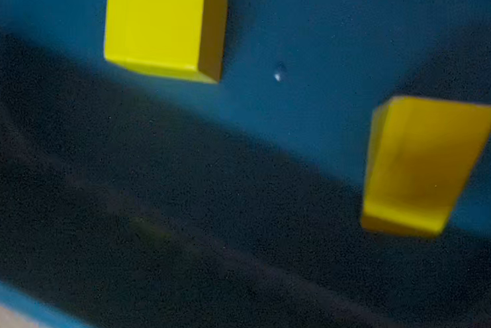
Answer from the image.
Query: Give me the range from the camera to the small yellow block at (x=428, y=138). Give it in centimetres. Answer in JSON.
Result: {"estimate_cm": 13.3}
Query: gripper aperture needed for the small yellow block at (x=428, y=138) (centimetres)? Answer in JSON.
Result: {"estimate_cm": 3.1}
